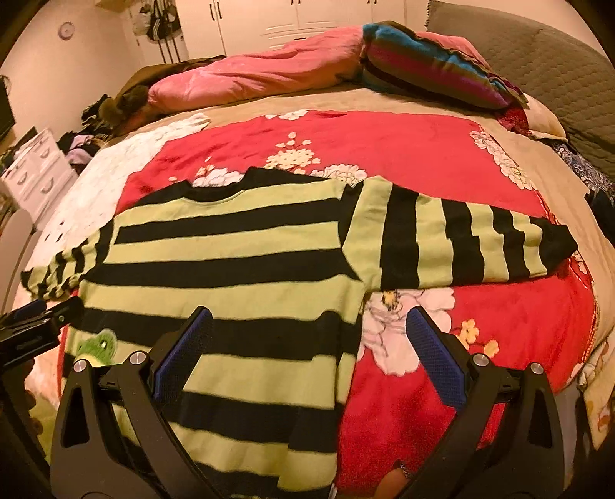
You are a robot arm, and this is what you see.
distance from the surface at (233,373) to the surface at (216,342) is roughly 4 cm
The estimated depth of the surface at (179,153) from the camera is 46 cm.
In this image, the depth of the surface at (331,102) is roughly 61 cm.
